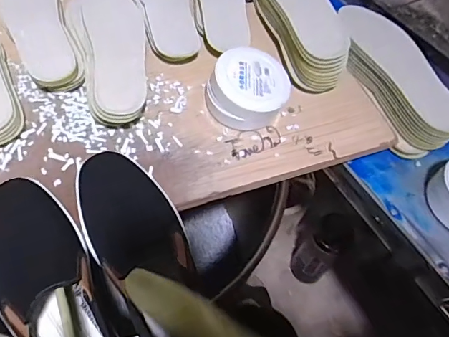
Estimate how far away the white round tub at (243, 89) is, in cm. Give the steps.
Endpoints: (205, 89), (291, 89)
Real span ≈ 11.5 cm
Span in pixels = 291 - 205 = 86 px
Focal length ≈ 420 px
Distance = focal length * real span / span in pixels = 420 * 11.5 / 86 = 56.2 cm
